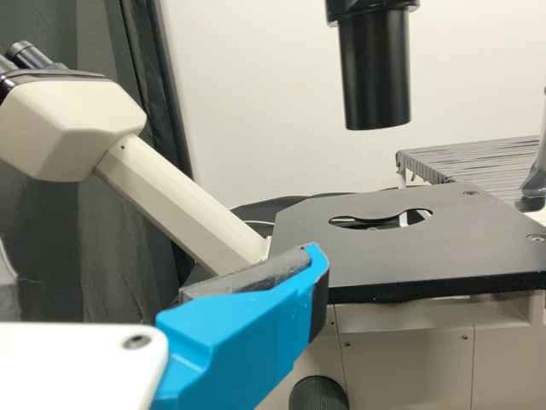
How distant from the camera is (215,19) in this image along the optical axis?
1.019 meters

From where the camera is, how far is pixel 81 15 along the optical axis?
2.854 feet

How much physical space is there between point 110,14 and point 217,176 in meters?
0.502

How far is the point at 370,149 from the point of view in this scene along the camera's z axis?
1049mm

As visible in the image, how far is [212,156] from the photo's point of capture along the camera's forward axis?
1.129 metres

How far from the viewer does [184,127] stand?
1119mm

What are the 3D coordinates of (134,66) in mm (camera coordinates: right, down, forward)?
(-384, -385, 1039)

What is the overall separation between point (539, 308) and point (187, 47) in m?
1.039

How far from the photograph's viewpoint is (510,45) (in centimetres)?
92.1

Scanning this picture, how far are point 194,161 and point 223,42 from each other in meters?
0.348

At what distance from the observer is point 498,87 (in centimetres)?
95.4

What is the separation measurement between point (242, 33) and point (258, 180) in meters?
0.408

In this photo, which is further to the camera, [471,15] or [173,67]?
[173,67]

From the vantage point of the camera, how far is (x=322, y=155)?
1.075m

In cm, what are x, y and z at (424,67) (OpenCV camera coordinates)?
(39.0, -35.5, 97.0)

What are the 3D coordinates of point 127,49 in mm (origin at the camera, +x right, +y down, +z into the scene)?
(-399, -428, 1030)

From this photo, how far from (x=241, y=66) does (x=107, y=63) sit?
1.136ft

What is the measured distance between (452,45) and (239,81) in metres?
0.559

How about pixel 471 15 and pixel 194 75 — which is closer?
pixel 471 15

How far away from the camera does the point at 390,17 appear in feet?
0.778
